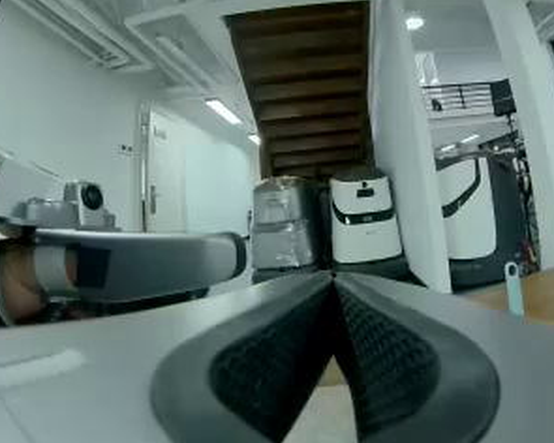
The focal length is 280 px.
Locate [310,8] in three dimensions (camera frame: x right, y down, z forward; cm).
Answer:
(21.7, -173.3, 188.1)

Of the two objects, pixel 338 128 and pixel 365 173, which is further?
pixel 338 128

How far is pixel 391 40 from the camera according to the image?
176.7cm

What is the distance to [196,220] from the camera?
4.363m

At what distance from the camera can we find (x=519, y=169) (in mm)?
1812

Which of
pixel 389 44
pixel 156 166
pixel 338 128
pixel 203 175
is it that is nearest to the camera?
pixel 389 44

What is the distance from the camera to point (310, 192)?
2941mm

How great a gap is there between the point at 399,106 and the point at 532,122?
40.34 inches

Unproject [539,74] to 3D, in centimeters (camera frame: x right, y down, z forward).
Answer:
(179.2, -89.5, 122.5)

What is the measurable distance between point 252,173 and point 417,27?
509.5 centimetres

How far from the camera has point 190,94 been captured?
133.82 inches

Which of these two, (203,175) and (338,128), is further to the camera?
(203,175)

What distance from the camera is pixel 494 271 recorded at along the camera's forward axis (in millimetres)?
1800

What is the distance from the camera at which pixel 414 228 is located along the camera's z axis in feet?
6.864

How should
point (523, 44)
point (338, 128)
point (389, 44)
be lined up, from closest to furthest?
1. point (523, 44)
2. point (389, 44)
3. point (338, 128)

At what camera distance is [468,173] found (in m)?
1.820

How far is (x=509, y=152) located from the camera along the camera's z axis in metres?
1.739

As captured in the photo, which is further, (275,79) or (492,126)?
(492,126)

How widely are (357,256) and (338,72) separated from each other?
1753 mm

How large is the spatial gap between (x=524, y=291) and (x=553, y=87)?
5.211ft

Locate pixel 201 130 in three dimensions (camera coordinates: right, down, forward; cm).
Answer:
(-126.1, -141.7, 447.8)

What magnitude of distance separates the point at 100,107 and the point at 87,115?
0.638 ft

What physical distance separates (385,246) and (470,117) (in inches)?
238.14
